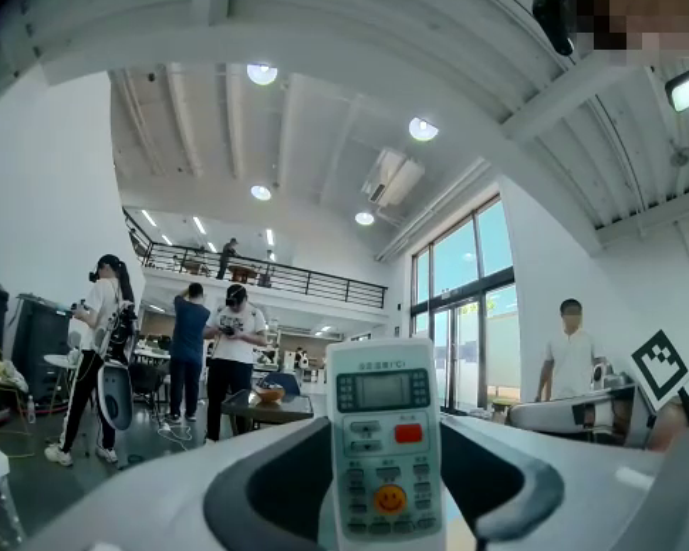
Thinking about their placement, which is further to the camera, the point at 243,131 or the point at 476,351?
the point at 243,131

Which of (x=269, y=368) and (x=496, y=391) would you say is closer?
(x=496, y=391)

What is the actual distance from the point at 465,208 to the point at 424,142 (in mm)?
1711

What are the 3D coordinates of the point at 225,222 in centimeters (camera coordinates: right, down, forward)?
(-389.6, -180.0, 684.9)

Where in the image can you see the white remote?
(381,443)

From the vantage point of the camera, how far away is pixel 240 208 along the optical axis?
686.9cm

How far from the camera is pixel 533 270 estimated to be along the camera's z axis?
235.8 centimetres

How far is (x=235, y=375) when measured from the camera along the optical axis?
5.699 feet

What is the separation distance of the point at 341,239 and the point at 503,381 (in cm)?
611.1

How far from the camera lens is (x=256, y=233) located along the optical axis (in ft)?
24.861

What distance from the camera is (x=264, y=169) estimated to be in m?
6.288

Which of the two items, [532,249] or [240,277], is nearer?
[532,249]

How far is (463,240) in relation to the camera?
4.383 meters

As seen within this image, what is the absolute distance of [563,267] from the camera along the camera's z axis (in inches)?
75.51

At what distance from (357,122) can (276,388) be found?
17.265 feet

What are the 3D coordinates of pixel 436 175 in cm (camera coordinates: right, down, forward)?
(216.6, -254.4, 486.1)

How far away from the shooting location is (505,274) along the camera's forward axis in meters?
3.053

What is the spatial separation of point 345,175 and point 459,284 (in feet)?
13.711
